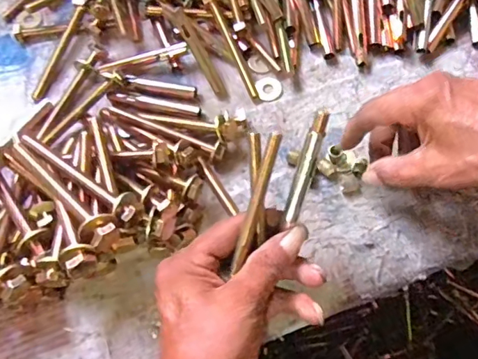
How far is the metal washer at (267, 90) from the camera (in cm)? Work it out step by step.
Edges: (255, 88), (282, 88)
True span ~ 2.5 cm
Span in pixels = 282 - 255 = 27 px
Focal length ~ 470 px
Depth = focal length * true span / span in pixels = 470 * 2.5 / 27 = 43.5 cm
